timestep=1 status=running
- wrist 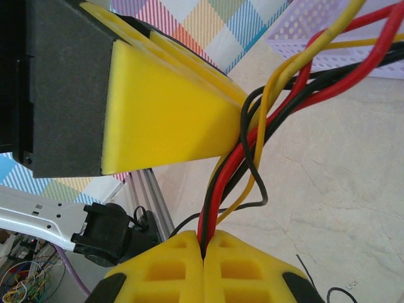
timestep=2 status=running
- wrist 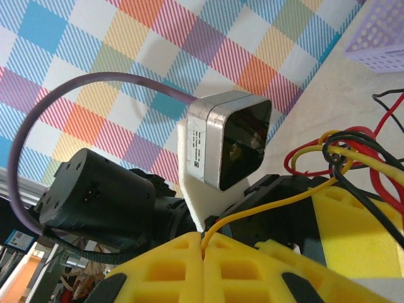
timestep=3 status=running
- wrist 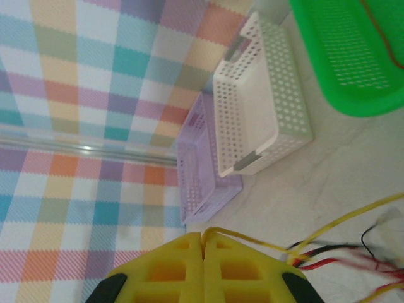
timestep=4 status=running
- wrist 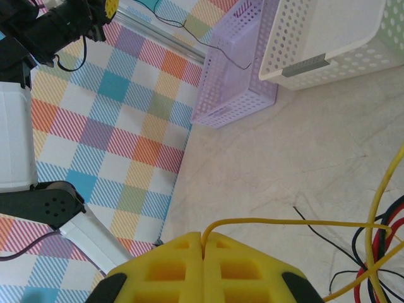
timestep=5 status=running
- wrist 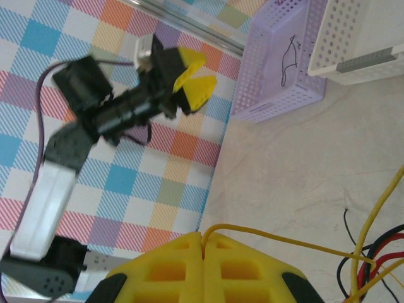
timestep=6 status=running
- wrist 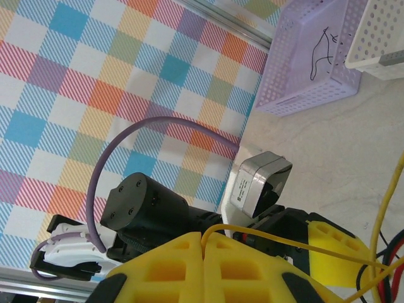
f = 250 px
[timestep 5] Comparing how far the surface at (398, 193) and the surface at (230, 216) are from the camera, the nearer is the surface at (398, 193).
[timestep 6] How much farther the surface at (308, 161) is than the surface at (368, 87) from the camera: 79 millimetres.
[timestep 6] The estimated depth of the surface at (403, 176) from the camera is 352 millimetres.
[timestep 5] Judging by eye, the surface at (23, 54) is 726 millimetres from the camera.
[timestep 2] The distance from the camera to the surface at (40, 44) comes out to 597 millimetres.
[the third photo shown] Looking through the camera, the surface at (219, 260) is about 70 millimetres away.
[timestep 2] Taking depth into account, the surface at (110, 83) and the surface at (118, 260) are 552 millimetres apart.
